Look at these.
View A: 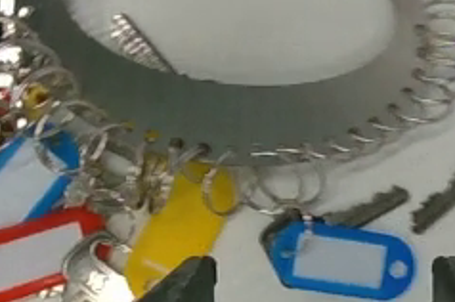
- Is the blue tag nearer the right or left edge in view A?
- Right.
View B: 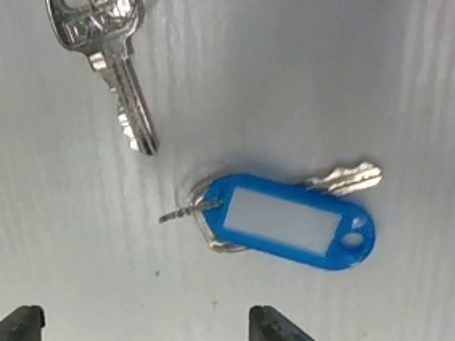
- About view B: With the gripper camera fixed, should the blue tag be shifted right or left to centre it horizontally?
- Left.
